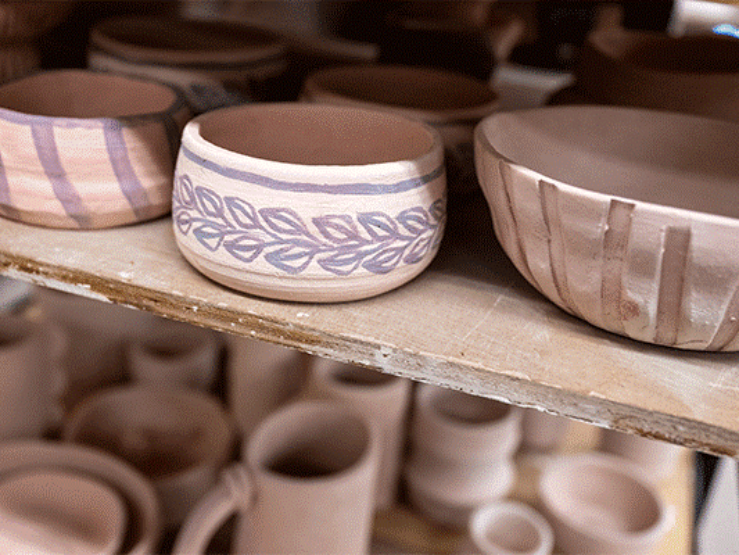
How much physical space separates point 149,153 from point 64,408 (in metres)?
0.53

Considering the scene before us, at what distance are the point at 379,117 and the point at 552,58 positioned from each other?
1.72 feet

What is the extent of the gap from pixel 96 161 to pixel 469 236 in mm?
253

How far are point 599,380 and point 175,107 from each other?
0.33 m

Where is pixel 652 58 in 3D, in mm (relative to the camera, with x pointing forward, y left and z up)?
(753, -304, 235)

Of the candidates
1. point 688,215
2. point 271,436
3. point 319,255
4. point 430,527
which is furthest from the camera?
point 430,527

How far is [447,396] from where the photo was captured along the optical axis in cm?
85

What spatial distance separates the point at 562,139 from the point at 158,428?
0.57 m

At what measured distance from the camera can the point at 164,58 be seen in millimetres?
550

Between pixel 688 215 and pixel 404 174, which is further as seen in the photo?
pixel 404 174

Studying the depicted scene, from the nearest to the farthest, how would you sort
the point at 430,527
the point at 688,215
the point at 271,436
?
the point at 688,215
the point at 271,436
the point at 430,527

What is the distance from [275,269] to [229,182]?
0.17ft

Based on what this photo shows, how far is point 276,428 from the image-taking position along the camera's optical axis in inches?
26.3

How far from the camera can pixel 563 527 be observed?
706 millimetres

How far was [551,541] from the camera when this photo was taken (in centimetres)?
70

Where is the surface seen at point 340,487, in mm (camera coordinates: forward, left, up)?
(585, 24, -176)

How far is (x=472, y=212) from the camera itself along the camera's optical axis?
54cm

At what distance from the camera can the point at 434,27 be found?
790mm

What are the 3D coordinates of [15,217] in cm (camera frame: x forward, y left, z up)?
(46, 23, 4)

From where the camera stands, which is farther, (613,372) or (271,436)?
(271,436)

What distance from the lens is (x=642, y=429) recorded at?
35cm

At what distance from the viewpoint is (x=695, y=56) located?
0.75m

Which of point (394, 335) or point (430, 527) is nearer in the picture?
point (394, 335)
